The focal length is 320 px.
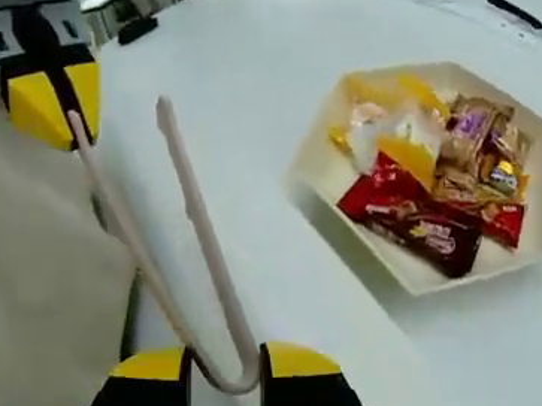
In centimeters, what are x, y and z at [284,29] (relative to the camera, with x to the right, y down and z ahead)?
(2.7, -25.5, 41.5)

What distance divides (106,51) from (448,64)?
67.6 centimetres

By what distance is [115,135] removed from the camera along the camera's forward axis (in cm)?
35.0

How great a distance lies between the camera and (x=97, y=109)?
0.129 m

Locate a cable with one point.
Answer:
[520, 11]

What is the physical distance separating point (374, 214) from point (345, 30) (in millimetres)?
305

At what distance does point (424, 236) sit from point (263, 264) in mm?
106

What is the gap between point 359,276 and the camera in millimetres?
190

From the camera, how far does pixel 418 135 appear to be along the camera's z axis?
18.8cm

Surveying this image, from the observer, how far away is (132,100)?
0.393 meters

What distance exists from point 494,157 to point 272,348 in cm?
21.0

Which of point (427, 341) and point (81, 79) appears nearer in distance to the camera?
point (81, 79)

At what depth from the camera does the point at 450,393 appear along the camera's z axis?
13.4 centimetres

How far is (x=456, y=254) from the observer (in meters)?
0.162

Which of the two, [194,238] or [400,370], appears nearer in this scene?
[400,370]

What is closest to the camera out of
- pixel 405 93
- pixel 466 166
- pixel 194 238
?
pixel 466 166

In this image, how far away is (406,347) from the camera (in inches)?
6.20

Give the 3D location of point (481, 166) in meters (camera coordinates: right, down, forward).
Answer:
(0.147, -0.024, 0.183)
